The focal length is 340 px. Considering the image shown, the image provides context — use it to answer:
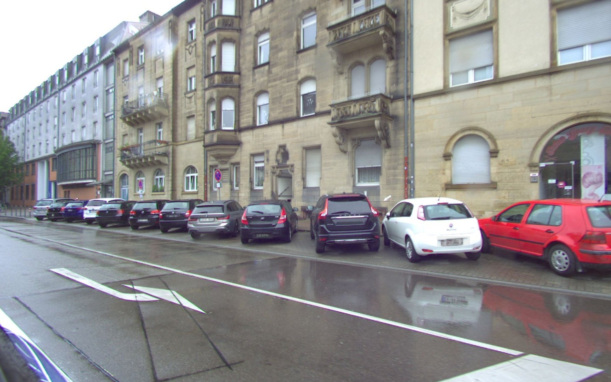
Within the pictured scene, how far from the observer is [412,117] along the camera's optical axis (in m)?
14.3

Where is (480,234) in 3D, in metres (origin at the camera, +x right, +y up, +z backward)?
(3.94, -0.95, -7.66)

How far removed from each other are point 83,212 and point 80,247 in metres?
12.1

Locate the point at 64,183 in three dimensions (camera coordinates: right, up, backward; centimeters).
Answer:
(-2843, 81, -4031)

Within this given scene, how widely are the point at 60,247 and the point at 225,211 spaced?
17.3 feet

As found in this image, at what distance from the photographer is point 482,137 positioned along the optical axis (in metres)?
12.8

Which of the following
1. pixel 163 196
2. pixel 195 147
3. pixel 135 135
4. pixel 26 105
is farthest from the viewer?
pixel 26 105

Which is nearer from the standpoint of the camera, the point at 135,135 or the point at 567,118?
the point at 567,118

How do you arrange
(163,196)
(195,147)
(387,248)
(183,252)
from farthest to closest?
(163,196)
(195,147)
(183,252)
(387,248)

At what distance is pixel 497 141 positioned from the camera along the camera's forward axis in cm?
1224

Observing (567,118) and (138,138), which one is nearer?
(567,118)

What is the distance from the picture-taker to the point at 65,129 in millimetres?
43677

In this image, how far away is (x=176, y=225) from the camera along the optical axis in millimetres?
15378

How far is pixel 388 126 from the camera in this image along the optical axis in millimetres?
14832

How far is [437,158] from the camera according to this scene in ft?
44.7

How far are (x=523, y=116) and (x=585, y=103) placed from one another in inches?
65.4

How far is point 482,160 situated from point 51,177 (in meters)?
54.0

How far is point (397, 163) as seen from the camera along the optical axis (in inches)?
578

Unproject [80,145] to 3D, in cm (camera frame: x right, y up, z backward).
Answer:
(-2468, 479, -3749)

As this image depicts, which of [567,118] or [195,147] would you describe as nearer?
[567,118]

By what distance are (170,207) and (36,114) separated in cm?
5303

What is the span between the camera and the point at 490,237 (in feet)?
27.9

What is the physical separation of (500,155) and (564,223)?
6318 mm
